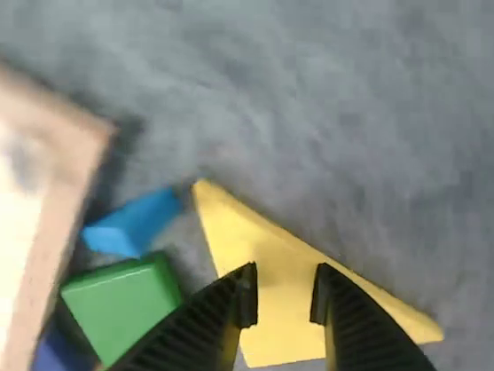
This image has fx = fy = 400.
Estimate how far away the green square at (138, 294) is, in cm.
13.0
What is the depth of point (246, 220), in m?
0.123
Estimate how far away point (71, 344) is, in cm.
14.9
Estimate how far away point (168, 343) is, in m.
0.091
